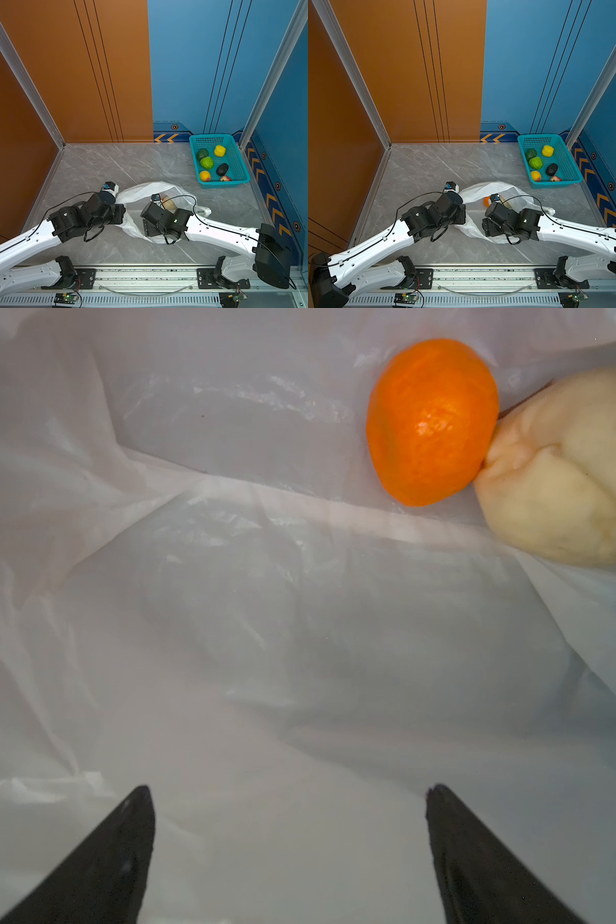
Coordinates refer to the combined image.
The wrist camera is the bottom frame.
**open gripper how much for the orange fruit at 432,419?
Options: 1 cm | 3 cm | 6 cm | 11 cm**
6 cm

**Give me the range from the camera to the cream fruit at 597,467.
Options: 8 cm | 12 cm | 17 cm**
12 cm

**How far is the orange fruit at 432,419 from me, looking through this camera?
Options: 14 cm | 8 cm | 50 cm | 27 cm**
14 cm

